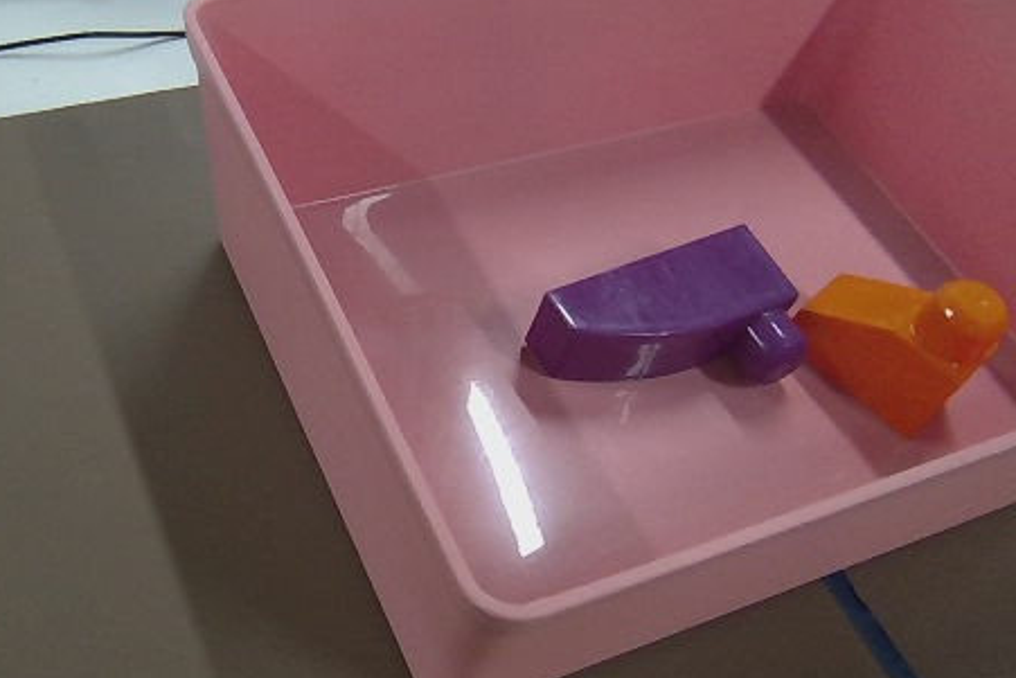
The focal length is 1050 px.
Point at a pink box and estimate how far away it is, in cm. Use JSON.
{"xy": [453, 138], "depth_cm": 44.8}
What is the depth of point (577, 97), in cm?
45.8
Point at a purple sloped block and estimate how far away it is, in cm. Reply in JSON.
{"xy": [661, 314], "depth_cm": 38.8}
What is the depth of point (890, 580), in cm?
37.6
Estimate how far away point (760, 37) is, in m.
0.472
